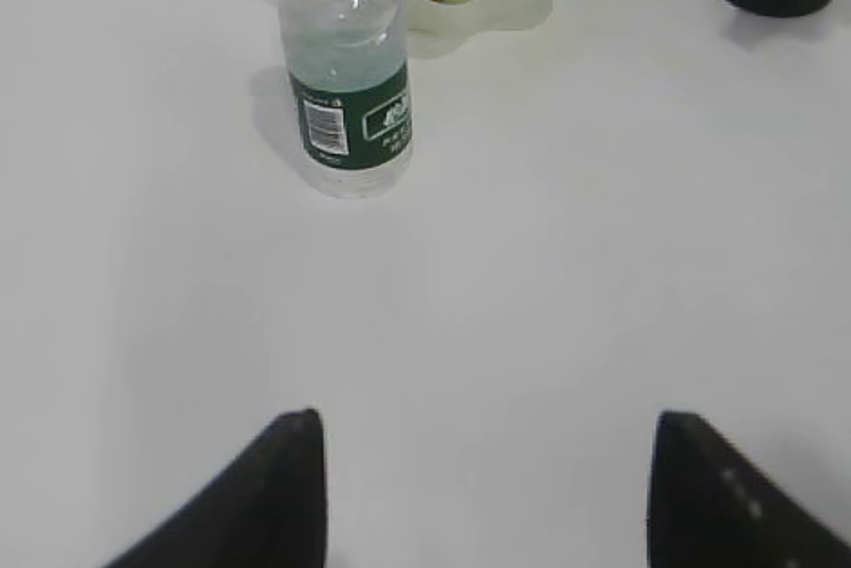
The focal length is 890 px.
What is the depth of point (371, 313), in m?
0.429
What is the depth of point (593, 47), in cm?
55.6
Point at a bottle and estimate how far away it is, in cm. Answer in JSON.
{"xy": [340, 2], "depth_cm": 39.5}
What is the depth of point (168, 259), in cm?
45.0
